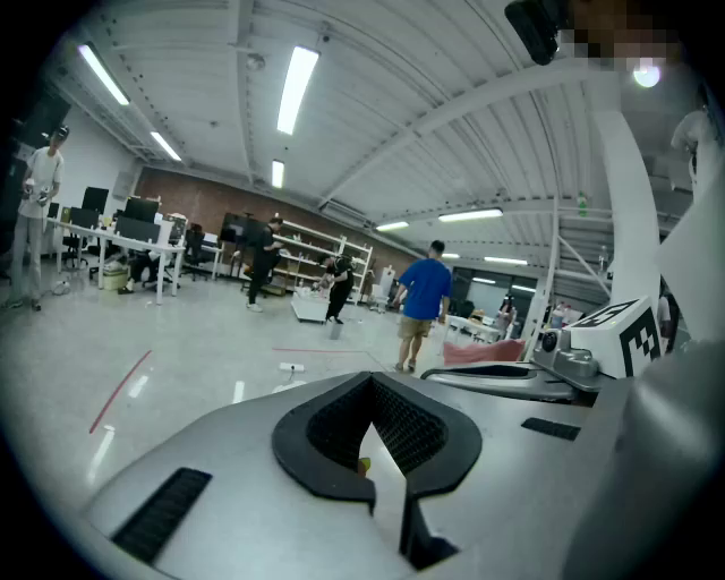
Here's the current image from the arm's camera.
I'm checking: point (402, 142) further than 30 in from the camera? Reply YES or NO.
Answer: YES.
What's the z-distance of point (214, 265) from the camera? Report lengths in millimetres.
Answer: 3303 mm.
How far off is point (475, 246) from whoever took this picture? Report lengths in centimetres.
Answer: 451 cm.
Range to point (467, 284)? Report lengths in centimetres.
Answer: 596 cm.
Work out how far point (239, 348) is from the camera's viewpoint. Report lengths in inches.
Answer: 56 in.
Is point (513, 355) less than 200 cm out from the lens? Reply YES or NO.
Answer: YES.
